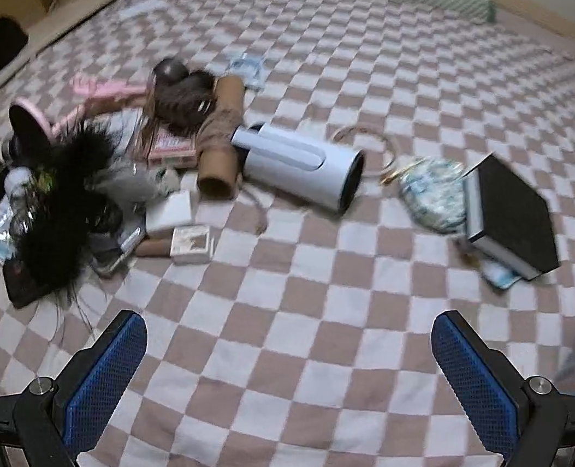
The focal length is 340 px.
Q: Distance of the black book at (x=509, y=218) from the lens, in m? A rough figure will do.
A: 0.29 m.
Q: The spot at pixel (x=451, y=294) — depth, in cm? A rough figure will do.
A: 30 cm.
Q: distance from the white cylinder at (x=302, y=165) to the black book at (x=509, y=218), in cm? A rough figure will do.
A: 22 cm.
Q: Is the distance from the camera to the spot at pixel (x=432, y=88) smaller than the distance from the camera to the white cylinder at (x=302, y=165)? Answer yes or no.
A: No.
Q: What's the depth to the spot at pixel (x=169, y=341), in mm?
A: 277 mm.
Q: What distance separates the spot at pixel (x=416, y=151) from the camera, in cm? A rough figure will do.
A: 40 cm.
